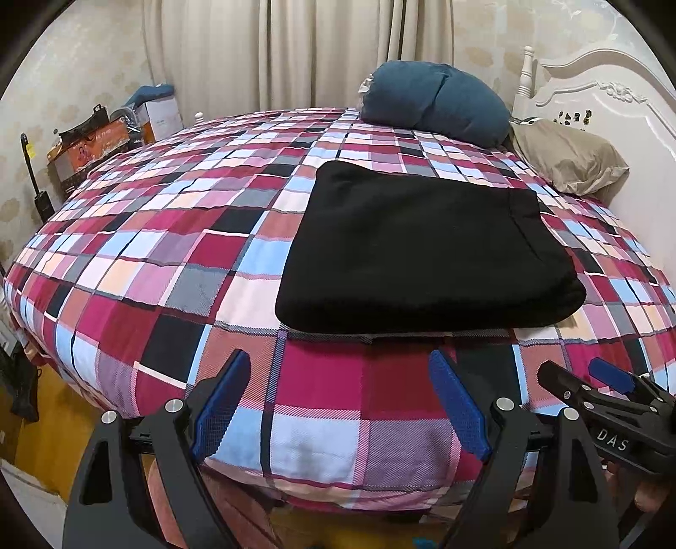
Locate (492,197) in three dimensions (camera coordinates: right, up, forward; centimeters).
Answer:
(19.2, 10.6, 27.2)

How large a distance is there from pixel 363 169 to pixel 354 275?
19.1 cm

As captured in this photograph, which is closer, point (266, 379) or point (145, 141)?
point (266, 379)

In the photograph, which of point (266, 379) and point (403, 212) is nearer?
point (266, 379)

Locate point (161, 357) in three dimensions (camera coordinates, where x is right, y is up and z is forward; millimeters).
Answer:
(-160, -67, 185)

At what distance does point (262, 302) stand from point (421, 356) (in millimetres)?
146

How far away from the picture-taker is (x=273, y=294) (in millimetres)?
236

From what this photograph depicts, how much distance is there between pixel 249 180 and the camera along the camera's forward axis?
0.421 metres

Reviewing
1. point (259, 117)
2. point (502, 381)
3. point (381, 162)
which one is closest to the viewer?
point (502, 381)

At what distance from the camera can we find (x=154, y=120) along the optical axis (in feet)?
4.131

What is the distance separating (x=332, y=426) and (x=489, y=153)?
2.952ft

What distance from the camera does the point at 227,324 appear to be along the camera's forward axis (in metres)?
0.211

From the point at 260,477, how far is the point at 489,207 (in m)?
0.364

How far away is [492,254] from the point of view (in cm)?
21.2

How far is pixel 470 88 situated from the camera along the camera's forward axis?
0.625 meters

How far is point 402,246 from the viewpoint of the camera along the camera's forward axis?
214mm

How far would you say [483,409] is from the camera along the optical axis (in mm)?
68

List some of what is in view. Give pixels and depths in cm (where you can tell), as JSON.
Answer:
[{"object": "checked bedspread", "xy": [169, 254], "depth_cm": 27.2}, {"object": "beige pillow", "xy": [571, 156]}, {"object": "blue cushion", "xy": [435, 99], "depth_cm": 66.3}, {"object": "pants", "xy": [427, 249], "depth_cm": 21.2}, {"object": "white headboard", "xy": [600, 93]}, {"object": "curtain", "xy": [271, 51]}]
